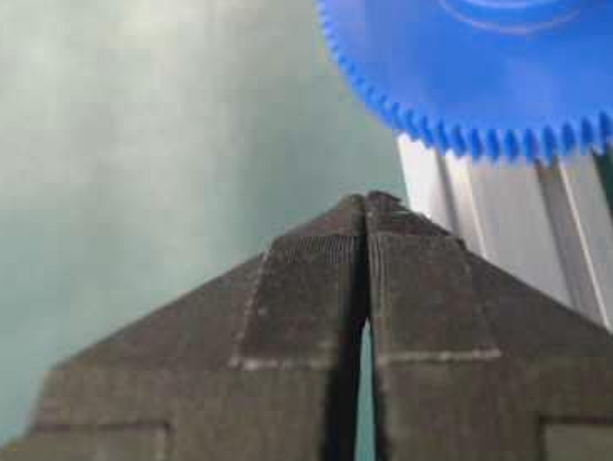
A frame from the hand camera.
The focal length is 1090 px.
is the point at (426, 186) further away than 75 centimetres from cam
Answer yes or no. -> no
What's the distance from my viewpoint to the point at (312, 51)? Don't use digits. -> forty centimetres
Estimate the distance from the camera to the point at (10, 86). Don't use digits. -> forty-three centimetres
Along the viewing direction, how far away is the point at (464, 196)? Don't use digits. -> thirty-three centimetres
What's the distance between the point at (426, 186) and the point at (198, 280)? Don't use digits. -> eight centimetres
